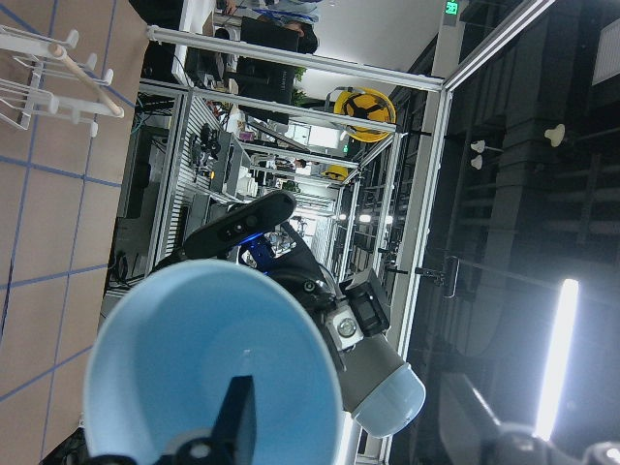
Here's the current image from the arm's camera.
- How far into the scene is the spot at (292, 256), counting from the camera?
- About 0.312 m.
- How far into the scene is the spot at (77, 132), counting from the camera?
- About 1.038 m.
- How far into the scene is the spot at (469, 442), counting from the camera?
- About 0.127 m.
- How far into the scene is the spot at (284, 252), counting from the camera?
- About 0.316 m.
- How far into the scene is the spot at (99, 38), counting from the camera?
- About 1.063 m.
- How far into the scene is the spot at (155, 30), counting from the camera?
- About 1.343 m.
